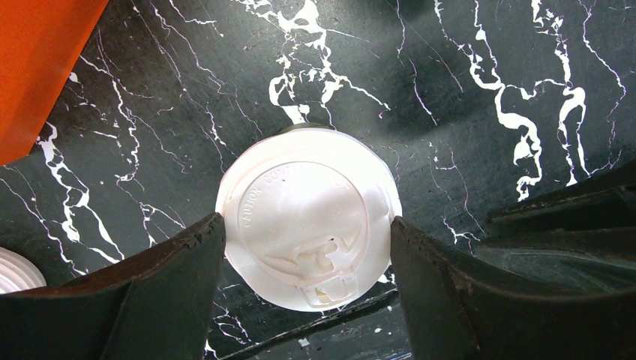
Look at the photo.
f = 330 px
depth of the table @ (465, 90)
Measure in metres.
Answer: 0.24 metres.
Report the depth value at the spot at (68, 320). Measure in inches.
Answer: 2 inches.
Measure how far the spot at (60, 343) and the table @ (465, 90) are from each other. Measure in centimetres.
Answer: 26 centimetres.
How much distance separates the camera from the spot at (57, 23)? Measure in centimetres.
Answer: 18 centimetres.
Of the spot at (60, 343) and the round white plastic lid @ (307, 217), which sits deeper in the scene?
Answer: The round white plastic lid @ (307, 217).
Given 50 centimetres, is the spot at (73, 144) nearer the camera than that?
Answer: Yes.
